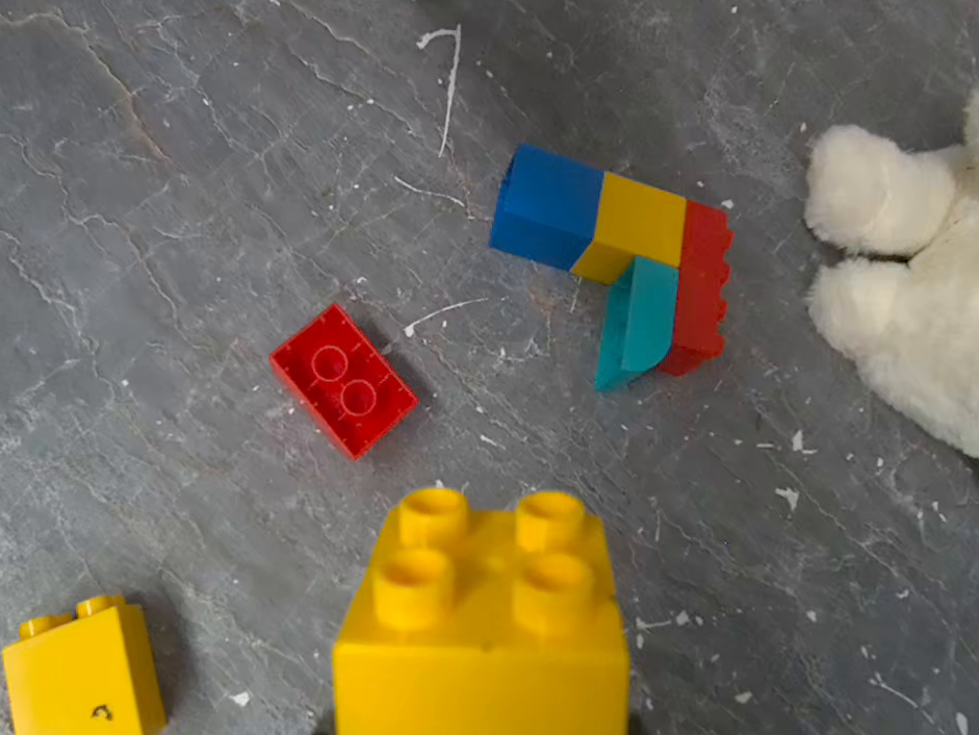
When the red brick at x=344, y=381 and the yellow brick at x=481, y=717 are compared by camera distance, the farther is the red brick.
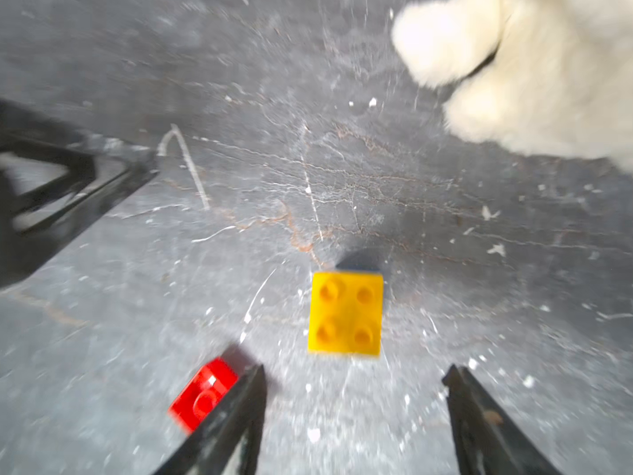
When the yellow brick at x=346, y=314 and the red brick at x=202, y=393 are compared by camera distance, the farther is the red brick.
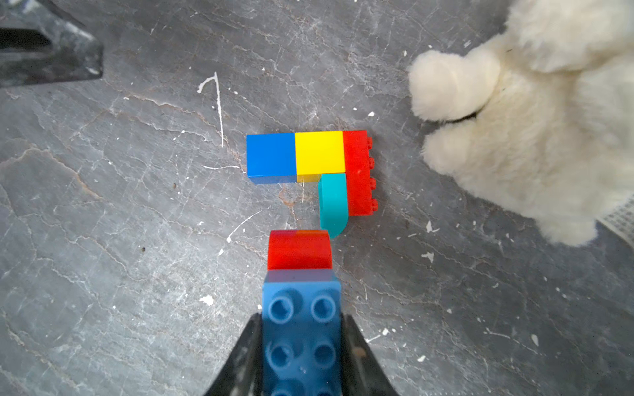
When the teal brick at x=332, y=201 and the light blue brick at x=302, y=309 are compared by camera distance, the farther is the teal brick.
